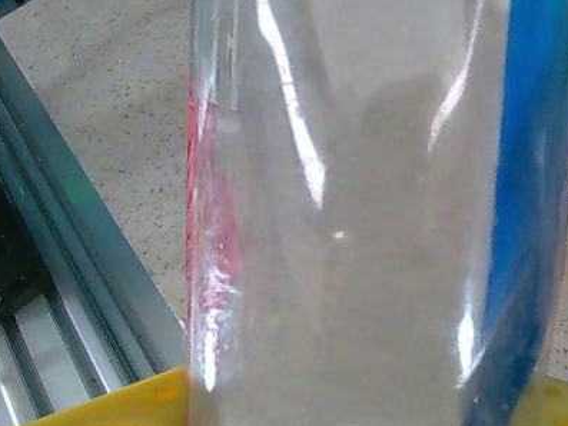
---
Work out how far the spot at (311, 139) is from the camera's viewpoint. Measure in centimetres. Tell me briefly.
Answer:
Roughly 7.6 cm.
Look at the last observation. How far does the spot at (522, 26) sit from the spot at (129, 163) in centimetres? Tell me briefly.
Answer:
36.9 cm
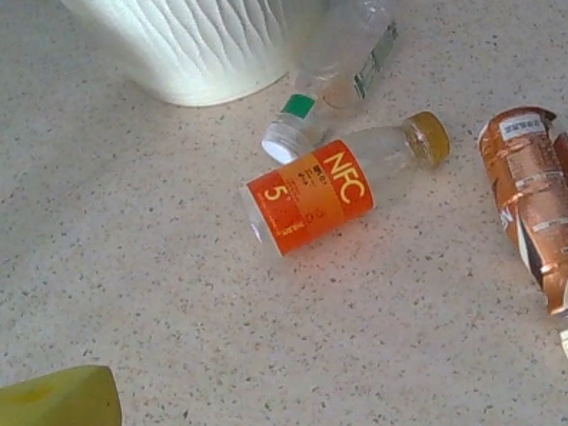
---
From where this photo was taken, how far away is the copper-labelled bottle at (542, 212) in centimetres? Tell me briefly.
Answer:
Approximately 33.3 cm.
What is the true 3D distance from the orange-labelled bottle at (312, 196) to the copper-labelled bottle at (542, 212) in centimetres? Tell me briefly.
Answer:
The distance is about 14.9 cm.
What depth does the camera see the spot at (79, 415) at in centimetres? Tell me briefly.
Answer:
8.5 cm.
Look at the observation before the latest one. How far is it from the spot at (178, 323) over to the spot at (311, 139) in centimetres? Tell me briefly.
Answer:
Around 28.2 cm.
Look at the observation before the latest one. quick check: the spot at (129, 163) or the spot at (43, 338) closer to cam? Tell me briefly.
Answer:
It looks like the spot at (43, 338) is nearer.
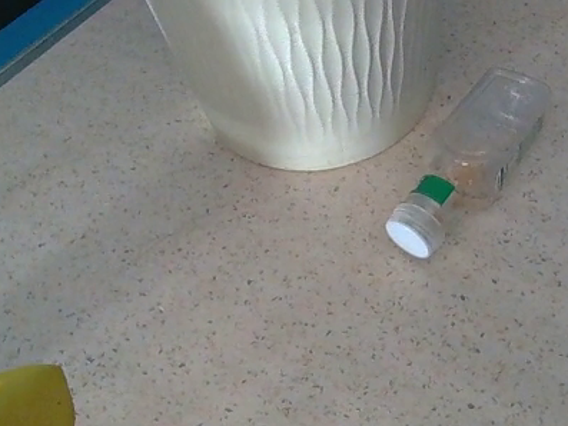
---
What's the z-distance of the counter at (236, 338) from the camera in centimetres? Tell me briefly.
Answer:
Its depth is about 40.0 cm.
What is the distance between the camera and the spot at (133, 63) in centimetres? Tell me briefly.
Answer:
The depth is 60.2 cm.
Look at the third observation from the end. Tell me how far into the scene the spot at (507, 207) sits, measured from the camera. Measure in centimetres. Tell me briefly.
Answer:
I'd say 7.2 cm.
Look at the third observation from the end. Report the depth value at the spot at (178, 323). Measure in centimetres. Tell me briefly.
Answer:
34.0 cm.
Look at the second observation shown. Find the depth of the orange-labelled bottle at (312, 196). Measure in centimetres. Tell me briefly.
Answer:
About 38.3 cm from the camera.
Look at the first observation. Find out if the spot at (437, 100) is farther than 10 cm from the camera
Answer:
No
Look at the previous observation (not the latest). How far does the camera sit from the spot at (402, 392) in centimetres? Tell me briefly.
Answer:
Close to 36.1 cm.
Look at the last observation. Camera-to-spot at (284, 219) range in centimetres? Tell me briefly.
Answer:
45.1 cm or so.
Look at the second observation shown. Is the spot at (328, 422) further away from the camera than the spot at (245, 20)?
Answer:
No
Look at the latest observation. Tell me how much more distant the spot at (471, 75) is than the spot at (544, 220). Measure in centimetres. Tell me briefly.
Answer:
Approximately 10.0 cm.
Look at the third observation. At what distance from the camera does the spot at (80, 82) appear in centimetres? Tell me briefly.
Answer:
Roughly 59.7 cm from the viewpoint.
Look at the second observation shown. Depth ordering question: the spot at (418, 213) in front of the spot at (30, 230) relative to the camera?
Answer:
Yes
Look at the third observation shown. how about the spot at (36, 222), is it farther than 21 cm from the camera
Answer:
Yes
